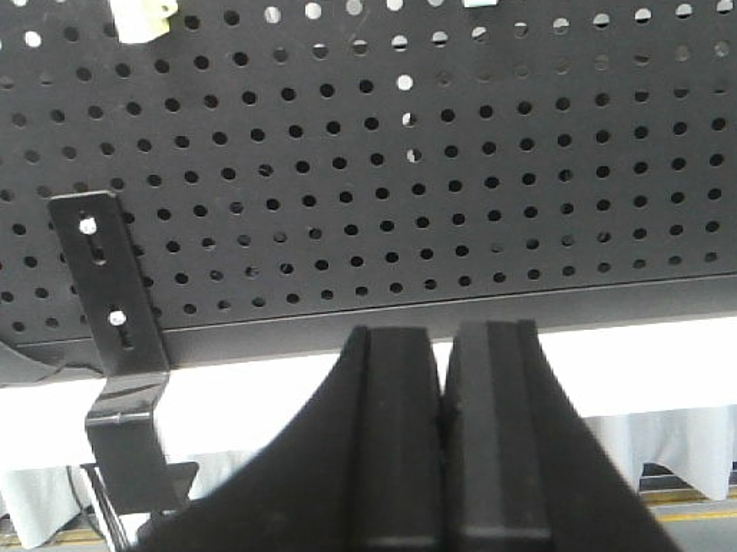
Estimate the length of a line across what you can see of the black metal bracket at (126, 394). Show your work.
Physical size ≈ 15.3 cm
Opposite edges: (74, 195), (158, 513)
Apparent size = √((158 − 74)² + (513 − 195)²) = 329 px
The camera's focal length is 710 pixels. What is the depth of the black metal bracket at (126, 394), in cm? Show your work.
Distance = focal length × physical size ÷ apparent size = 710 × 15.3 ÷ 329 = 33.0 cm
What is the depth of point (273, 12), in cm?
28.9
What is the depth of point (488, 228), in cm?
31.7
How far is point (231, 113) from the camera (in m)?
0.293
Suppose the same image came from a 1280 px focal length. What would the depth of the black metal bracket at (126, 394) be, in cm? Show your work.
Distance = focal length × physical size ÷ apparent size = 1280 × 15.3 ÷ 329 = 59.5 cm
